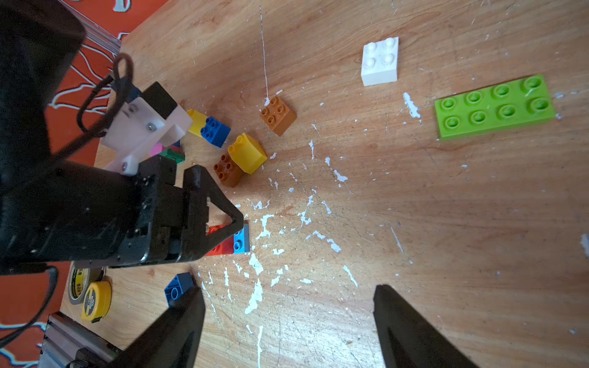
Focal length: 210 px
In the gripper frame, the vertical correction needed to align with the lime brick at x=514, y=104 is 6.6 centimeters up.
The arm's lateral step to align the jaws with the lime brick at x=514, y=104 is 16.5 centimeters to the right.
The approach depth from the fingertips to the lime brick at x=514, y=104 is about 9.7 centimeters.
